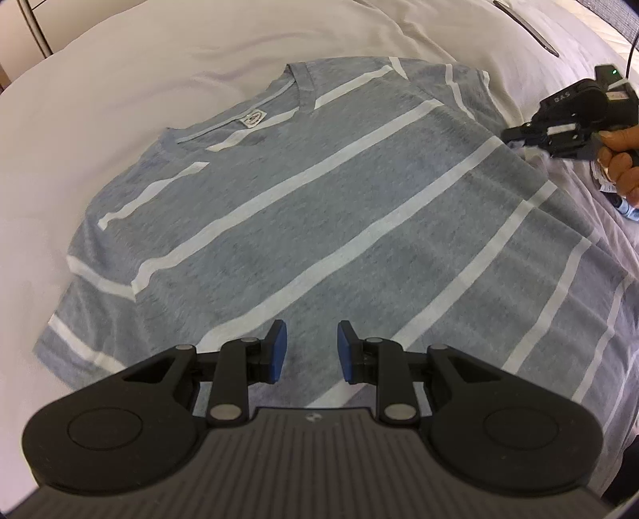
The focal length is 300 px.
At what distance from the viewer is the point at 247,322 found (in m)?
0.192

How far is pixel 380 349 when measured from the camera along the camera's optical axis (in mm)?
92

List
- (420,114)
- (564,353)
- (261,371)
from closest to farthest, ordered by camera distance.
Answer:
(261,371)
(564,353)
(420,114)

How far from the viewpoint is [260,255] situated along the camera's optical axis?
212 mm

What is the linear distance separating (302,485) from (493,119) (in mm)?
366

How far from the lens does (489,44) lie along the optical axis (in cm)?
30.1

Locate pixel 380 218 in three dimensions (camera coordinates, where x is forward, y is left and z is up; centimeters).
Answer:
(22.3, -4.7, 3.1)

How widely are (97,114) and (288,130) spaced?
294 mm

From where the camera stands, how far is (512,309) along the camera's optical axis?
0.631ft

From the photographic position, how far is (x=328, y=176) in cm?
23.8

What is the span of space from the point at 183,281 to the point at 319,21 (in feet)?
1.389

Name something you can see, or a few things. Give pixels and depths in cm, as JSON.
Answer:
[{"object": "white bedsheet", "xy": [119, 80], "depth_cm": 32.3}]

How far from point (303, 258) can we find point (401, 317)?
0.260 feet

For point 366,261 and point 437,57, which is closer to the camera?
point 366,261

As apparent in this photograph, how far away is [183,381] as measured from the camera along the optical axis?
0.072 m

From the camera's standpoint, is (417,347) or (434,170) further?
(434,170)

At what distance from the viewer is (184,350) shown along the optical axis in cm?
8.6

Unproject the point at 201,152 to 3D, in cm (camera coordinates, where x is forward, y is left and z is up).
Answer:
(25.3, 10.9, 10.0)
